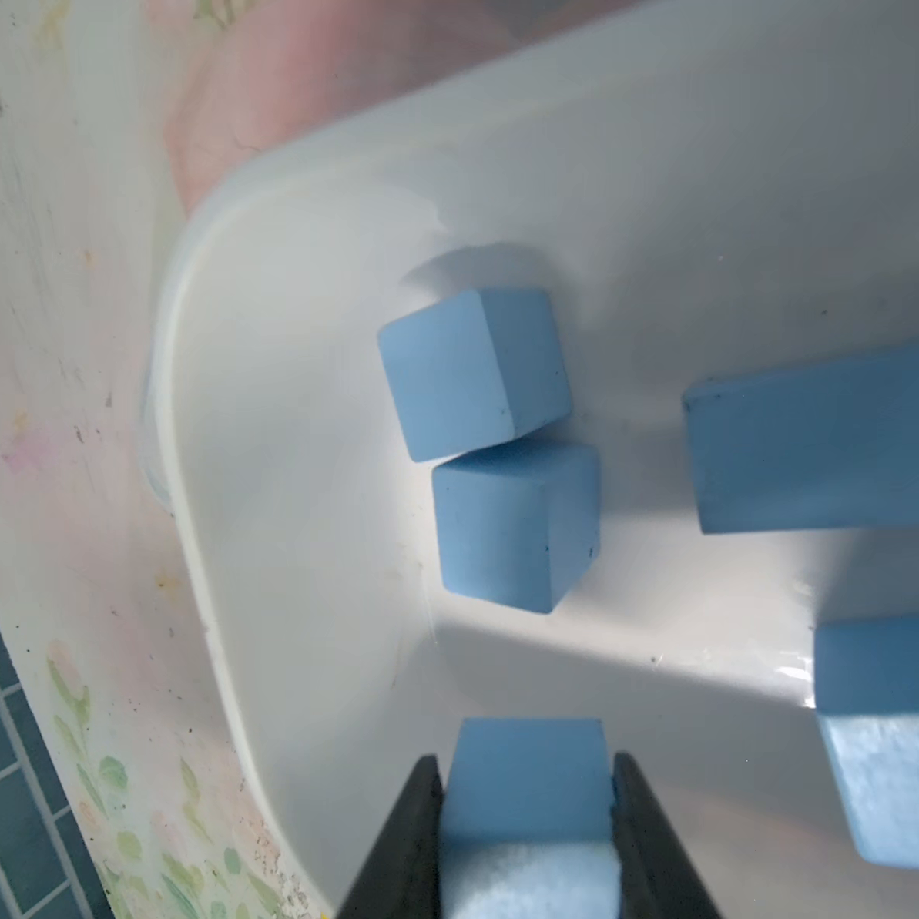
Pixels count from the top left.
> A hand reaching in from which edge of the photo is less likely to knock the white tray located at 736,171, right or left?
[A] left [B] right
[A] left
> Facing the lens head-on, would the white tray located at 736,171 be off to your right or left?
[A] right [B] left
[B] left
